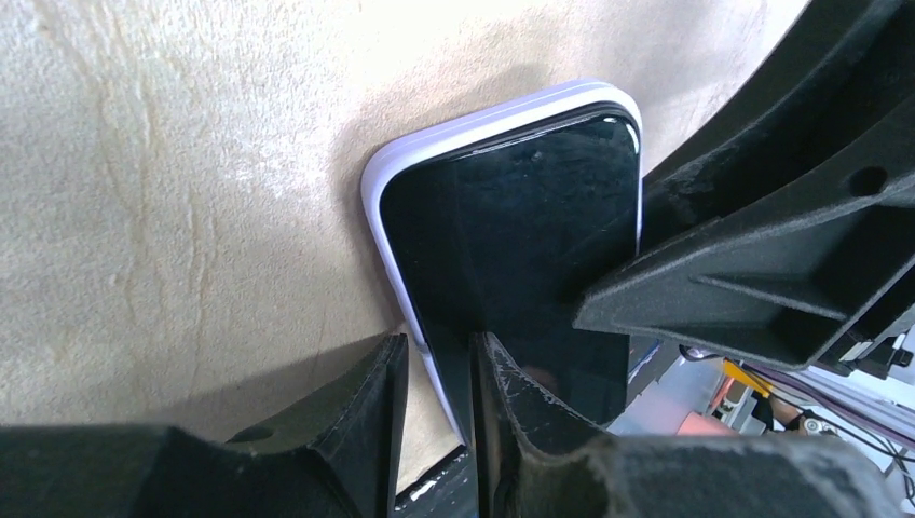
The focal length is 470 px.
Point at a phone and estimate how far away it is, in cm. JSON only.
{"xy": [503, 191], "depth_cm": 11.9}
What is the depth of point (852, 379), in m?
0.653
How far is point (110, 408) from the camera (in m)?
0.096
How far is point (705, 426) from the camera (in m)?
0.702
